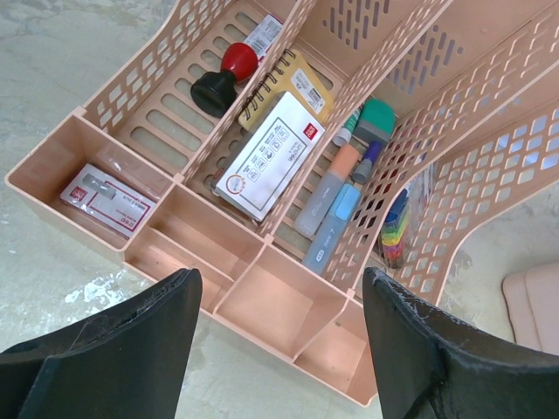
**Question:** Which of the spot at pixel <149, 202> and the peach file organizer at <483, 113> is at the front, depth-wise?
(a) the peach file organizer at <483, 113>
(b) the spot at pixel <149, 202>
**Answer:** a

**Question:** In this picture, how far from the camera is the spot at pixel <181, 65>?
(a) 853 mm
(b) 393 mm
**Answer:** b

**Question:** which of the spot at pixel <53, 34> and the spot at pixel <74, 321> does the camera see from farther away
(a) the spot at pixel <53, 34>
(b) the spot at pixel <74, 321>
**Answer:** a

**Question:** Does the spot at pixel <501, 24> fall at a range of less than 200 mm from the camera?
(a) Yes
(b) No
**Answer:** b

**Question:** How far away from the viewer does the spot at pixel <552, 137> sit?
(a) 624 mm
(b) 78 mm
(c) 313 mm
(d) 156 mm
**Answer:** c

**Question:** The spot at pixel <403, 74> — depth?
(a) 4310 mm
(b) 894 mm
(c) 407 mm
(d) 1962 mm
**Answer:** c

